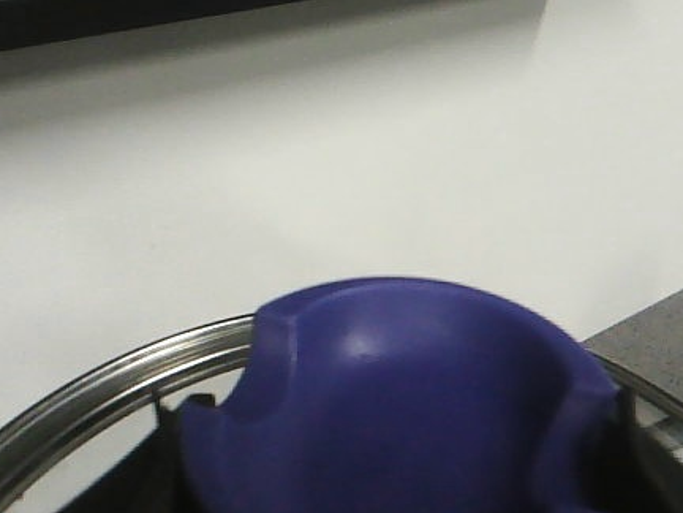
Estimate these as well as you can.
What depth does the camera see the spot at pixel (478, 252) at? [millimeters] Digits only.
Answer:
503
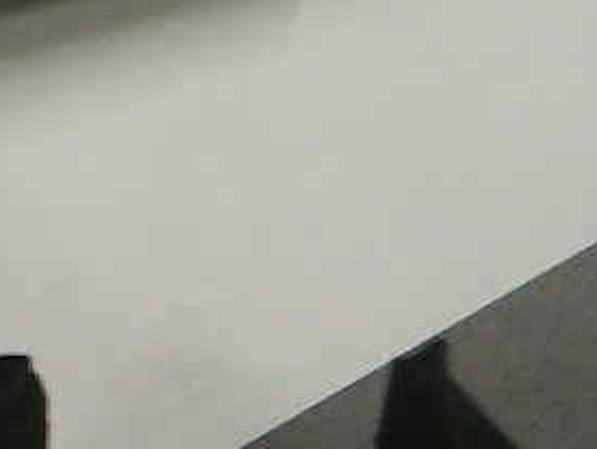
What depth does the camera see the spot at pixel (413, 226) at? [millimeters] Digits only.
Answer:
647
